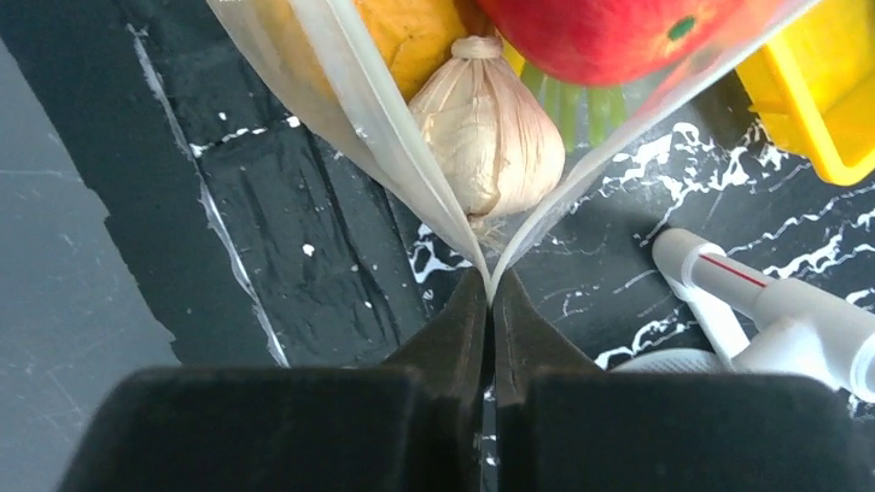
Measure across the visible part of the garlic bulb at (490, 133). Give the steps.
True span ≈ 4.4 cm
Edge pixels: (450, 60), (530, 206)
Apparent span = √((530 − 450)² + (206 − 60)²) = 166 px
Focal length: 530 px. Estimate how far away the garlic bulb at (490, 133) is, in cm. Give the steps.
Depth = focal length × true span ÷ apparent span = 530 × 4.4 ÷ 166 = 14.0 cm
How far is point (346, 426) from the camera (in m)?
0.032
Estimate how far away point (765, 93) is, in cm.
33.7
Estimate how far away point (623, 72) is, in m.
0.130
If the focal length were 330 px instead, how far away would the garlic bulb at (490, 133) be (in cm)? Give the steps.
Depth = focal length × true span ÷ apparent span = 330 × 4.4 ÷ 166 = 8.7 cm
